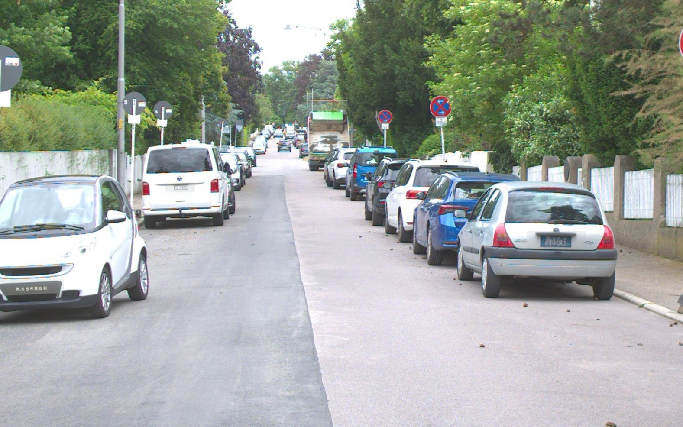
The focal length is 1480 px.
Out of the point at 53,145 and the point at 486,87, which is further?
the point at 486,87

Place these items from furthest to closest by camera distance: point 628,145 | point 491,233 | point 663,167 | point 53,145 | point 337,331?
point 53,145
point 628,145
point 663,167
point 491,233
point 337,331

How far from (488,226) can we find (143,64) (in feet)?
119

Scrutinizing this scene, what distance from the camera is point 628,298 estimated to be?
18.6m

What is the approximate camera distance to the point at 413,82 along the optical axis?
242 feet

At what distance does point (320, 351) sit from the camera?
12.7m

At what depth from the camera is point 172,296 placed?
18248 millimetres

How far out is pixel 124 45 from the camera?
53.0 metres

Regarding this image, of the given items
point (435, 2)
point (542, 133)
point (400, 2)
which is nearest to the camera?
point (542, 133)

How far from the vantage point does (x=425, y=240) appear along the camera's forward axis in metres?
26.0

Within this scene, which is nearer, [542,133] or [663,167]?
[663,167]

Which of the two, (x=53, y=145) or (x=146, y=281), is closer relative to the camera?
(x=146, y=281)

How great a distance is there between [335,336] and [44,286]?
3778 millimetres

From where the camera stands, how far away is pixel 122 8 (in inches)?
2071

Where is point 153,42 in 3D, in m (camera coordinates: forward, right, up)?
(55.48, -7.00, 6.34)

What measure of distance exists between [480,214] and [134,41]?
1345 inches

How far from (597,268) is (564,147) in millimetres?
18732

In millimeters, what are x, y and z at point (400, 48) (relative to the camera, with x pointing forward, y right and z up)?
(72478, 2890, 7992)

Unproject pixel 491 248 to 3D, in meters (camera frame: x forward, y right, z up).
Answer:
(18.71, 1.89, -0.44)

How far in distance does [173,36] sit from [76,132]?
16152 millimetres

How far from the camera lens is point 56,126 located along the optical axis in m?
34.3

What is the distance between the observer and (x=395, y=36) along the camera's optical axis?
3069 inches

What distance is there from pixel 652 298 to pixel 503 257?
1.99 meters
